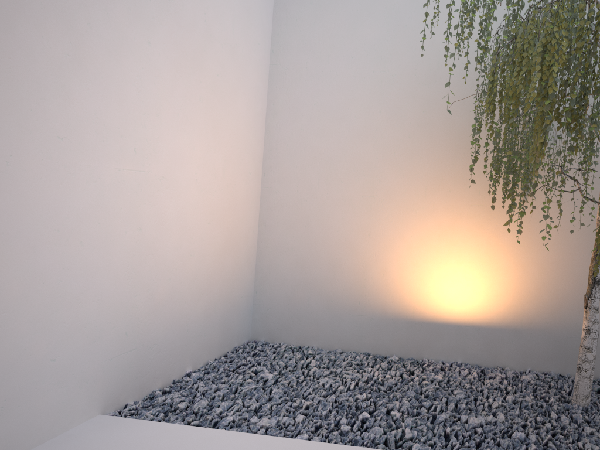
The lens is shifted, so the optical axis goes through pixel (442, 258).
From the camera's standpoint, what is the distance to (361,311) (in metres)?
3.64

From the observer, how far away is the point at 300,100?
11.6 ft

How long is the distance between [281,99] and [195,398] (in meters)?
2.12

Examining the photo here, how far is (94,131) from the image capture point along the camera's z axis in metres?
2.06

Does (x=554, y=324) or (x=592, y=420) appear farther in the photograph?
(x=554, y=324)

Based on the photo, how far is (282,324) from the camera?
3.70 meters

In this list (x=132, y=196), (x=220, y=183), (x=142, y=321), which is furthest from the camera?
(x=220, y=183)

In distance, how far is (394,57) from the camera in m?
3.46

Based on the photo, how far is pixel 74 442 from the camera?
200 centimetres

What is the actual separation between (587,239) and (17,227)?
3058mm

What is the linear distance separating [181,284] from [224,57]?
137 cm

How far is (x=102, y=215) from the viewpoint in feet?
7.04

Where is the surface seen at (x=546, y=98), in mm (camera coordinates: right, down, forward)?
(431, -657, 2027)

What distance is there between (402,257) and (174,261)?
1470mm

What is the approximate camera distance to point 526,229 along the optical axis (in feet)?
11.4

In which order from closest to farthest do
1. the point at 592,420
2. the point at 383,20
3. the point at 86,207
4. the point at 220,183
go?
1. the point at 86,207
2. the point at 592,420
3. the point at 220,183
4. the point at 383,20

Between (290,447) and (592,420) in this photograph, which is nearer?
(290,447)

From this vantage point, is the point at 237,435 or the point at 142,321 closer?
the point at 237,435

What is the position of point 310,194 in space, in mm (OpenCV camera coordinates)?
(-942, -463, 3596)

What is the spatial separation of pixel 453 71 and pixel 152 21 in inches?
72.4

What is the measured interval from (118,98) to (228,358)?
176cm

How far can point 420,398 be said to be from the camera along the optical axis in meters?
2.88

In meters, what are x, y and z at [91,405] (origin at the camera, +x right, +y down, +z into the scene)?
(-1.54, 0.66, 2.21)
